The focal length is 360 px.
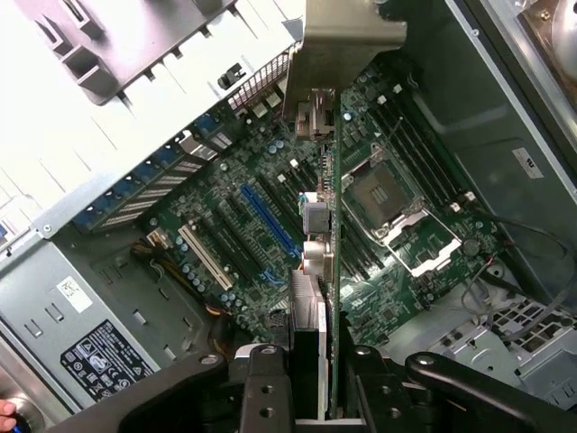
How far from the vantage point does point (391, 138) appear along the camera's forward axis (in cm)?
39.6

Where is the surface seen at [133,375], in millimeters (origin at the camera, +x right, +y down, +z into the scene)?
(-116, 117, 265)

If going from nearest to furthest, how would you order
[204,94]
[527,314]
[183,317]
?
[204,94], [183,317], [527,314]

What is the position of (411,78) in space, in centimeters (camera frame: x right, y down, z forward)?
(12.9, -14.8, 36.8)

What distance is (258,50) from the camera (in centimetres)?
24.1

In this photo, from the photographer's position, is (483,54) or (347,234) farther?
(347,234)

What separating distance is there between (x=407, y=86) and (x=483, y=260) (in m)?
0.220

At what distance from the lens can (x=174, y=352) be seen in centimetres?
29.9

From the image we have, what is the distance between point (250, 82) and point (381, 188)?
0.186m

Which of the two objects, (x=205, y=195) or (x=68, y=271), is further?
(x=205, y=195)

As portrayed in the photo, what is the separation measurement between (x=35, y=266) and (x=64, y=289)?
1.02 inches

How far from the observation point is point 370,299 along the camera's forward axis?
41.5cm

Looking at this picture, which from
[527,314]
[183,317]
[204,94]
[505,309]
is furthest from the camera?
[505,309]

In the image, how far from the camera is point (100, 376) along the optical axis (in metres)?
0.264

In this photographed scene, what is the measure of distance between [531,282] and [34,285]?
1.676 feet

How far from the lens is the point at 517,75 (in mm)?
248

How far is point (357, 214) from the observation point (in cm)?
40.4

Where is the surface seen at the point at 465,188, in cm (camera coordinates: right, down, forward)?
(20.4, -3.8, 40.4)

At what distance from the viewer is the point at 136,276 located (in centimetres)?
32.7

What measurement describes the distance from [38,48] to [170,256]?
0.278 metres

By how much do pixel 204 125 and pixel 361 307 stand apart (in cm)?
27.0

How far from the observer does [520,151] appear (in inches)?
11.63

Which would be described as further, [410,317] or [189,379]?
[410,317]
